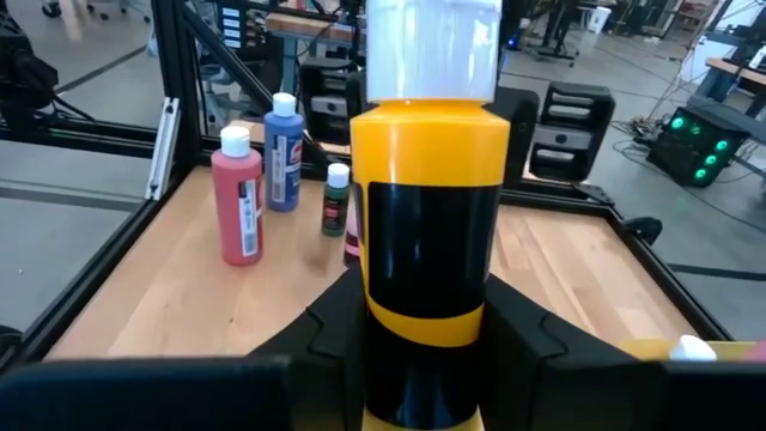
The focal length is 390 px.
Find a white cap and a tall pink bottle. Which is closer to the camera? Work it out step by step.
White cap: at (432, 36), depth ≈ 6.8 cm
Tall pink bottle: at (237, 165), depth ≈ 39.0 cm
Compare the depths: 6.8 < 39.0
Closer: white cap
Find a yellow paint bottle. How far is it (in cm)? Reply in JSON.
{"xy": [429, 141], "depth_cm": 6.8}
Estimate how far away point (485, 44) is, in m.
0.070
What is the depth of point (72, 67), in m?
2.905
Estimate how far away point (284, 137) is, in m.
0.496
